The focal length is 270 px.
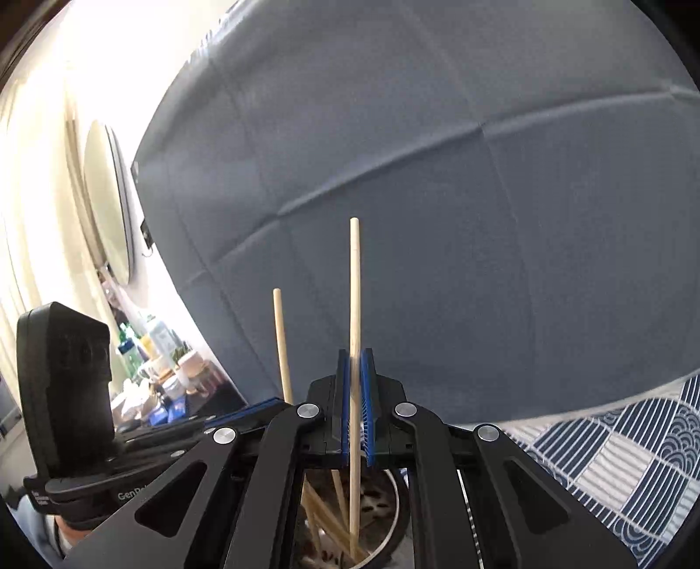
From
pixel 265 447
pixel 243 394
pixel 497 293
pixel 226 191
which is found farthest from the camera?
pixel 243 394

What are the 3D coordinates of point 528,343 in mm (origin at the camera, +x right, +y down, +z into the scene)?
(167, 48, 207)

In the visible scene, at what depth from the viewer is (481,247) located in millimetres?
193

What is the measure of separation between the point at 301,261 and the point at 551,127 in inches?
10.47

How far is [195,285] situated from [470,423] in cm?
49.0

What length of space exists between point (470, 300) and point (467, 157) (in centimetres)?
12.0

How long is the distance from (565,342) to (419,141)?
220mm

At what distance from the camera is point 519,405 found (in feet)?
0.793

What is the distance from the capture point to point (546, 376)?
21.1 cm

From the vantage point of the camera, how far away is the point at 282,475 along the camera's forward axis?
0.054m

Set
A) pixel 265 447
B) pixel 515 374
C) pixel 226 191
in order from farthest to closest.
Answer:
pixel 226 191, pixel 515 374, pixel 265 447

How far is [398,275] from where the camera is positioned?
239mm

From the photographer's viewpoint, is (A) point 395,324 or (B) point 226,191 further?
(B) point 226,191

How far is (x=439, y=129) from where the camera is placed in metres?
0.166

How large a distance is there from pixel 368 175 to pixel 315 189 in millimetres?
55

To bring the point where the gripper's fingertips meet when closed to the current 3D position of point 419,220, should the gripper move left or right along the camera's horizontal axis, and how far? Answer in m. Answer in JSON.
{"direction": "right", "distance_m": 0.056}

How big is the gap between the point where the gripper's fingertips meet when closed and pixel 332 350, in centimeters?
20.4

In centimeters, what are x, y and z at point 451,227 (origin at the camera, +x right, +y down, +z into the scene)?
(8.1, -5.0, 19.8)

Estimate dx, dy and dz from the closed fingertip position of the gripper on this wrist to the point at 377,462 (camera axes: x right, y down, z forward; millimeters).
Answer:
(7, 13, -63)

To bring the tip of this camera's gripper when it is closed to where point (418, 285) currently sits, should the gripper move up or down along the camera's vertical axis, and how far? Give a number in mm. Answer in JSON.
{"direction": "up", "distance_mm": 42}

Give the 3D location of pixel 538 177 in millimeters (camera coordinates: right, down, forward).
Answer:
(137, -82, 147)

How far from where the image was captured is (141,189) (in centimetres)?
41.4

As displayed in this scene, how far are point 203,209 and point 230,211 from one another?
6.5cm

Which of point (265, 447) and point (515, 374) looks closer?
point (265, 447)

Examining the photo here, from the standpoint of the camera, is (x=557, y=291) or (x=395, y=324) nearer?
(x=557, y=291)

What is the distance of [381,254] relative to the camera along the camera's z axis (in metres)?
0.238

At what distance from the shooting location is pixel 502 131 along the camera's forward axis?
0.475ft
